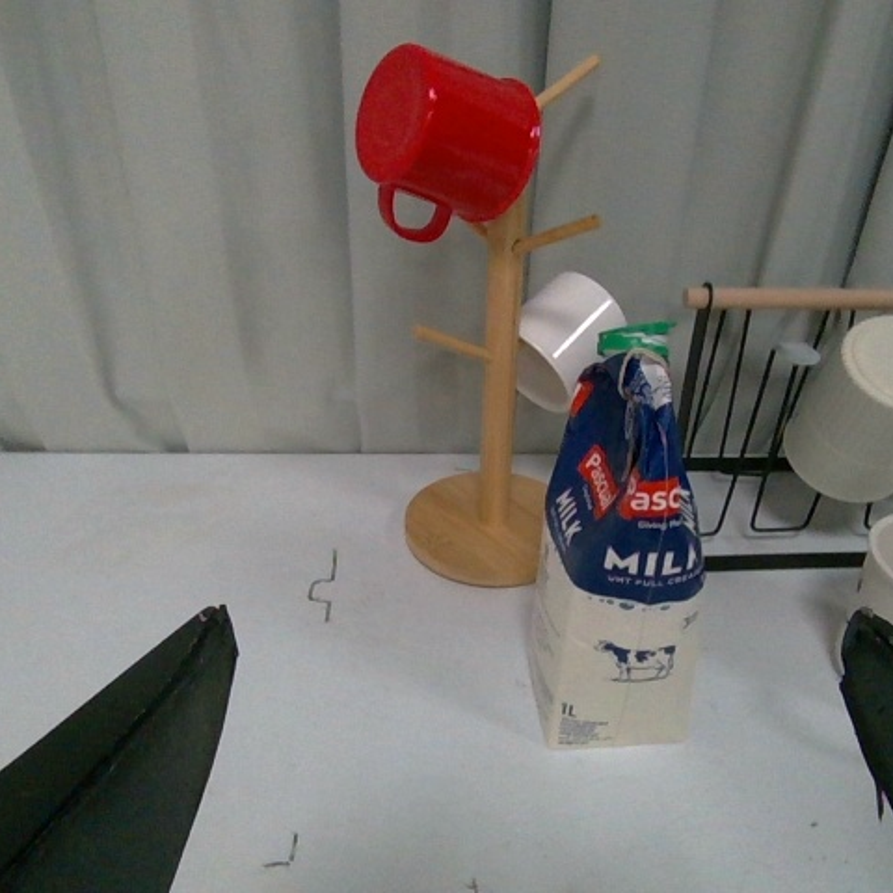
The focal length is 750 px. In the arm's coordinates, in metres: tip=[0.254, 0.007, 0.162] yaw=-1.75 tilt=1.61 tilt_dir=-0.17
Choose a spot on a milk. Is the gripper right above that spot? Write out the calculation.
Milk: at (616, 559)
Spot straight below the gripper: below the picture
Offset right in the picture: about 0.063 m
Offset up in the picture: about 0.179 m
Picture right, in the arm's axes = (cos(yaw), sin(yaw)) = (cos(-1.75), sin(-1.75)) = (-0.178, -0.984)
Picture up, in the arm's axes = (-sin(yaw), cos(yaw)) = (0.984, -0.178)
Move = offset right * picture right + offset up * picture up = 0.063 * (-0.178, -0.984) + 0.179 * (0.984, -0.178) = (0.165, -0.094) m
Target = tip + move = (0.254, 0.007) + (0.165, -0.094) = (0.419, -0.087) m
Distance to move = sqrt(0.165^2 + (-0.094)^2) = 0.190 m
Lined up (within 0.02 m)? 0.190 >= 0.02, so no
